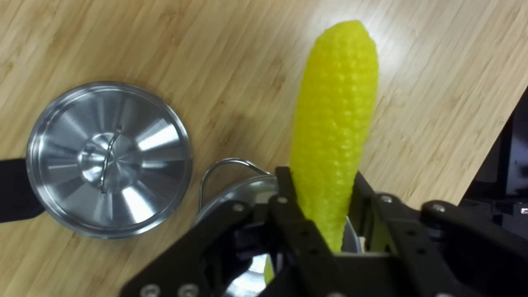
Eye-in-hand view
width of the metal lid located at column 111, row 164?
Edge to edge, the metal lid located at column 111, row 164 spans 12.2 cm.

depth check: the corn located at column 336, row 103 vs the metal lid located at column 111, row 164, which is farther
Of the corn located at column 336, row 103 and the metal lid located at column 111, row 164, the more distant from the viewpoint is the metal lid.

